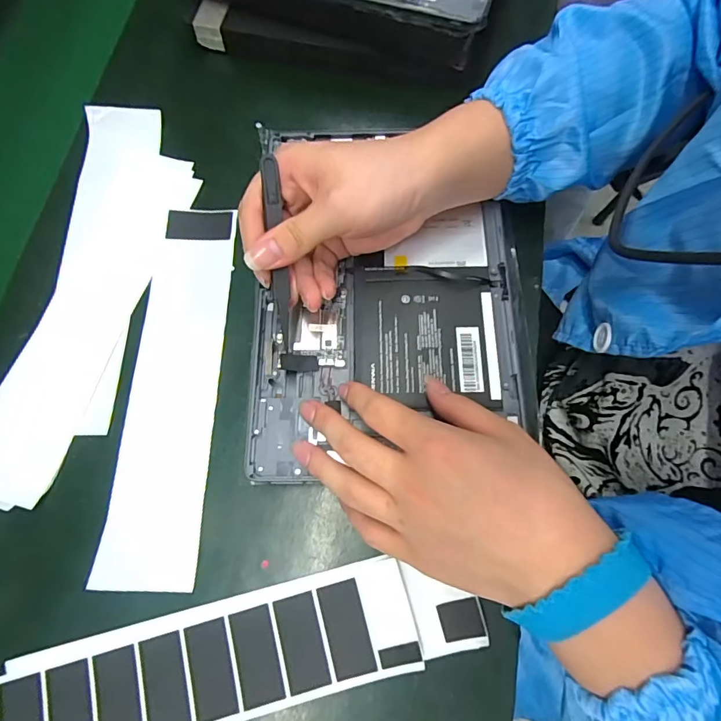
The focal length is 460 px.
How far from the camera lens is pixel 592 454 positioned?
32.3 centimetres

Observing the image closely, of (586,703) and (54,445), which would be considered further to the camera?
(54,445)

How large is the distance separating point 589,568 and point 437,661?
0.120m

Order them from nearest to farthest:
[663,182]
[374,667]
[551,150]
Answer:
[663,182]
[374,667]
[551,150]

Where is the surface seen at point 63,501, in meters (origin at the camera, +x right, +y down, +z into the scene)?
(-0.194, 0.092, 0.297)

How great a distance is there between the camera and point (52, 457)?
299 mm

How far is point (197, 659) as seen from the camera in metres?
0.264

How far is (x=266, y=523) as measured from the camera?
287mm

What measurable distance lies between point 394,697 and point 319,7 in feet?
1.577

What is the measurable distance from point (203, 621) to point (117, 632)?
2.01 inches

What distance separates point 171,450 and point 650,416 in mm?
303

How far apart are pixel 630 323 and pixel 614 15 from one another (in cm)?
18.1

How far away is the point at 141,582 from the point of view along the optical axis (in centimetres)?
26.8

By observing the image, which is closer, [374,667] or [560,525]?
[560,525]

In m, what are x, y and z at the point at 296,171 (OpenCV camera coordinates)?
(-0.036, -0.108, 0.259)

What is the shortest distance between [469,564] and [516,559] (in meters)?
0.022

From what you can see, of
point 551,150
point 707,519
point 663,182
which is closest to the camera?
point 707,519

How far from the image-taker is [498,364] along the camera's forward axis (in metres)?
0.286

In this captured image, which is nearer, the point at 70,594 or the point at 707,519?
the point at 707,519

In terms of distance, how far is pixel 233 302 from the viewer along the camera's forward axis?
33.5 cm

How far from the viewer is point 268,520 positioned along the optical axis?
288 millimetres

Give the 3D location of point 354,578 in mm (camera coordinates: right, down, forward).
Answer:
(-4, 131, 273)

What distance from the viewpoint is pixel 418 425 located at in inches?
8.81
